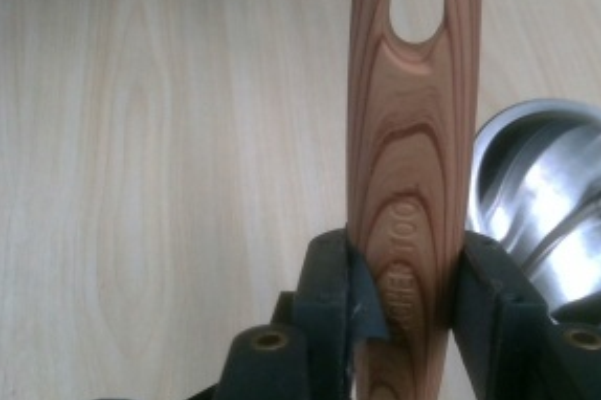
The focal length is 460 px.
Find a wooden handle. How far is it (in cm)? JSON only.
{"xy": [413, 174], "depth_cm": 8.0}
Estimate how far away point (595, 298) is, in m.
0.234
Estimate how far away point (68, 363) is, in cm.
17.8
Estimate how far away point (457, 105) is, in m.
0.078
